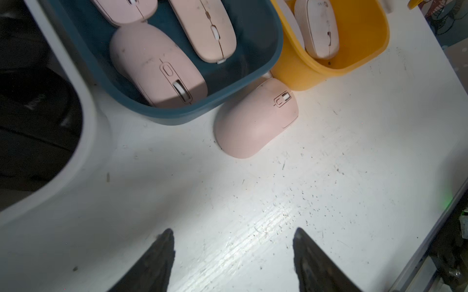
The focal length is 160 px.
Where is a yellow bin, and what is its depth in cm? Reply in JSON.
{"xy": [361, 18], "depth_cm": 23.0}
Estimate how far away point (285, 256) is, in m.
0.187
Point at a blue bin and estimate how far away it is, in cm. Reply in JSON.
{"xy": [254, 17], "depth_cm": 17.6}
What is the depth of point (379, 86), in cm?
28.8
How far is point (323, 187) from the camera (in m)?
0.218
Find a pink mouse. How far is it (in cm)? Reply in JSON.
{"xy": [265, 113], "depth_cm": 17.0}
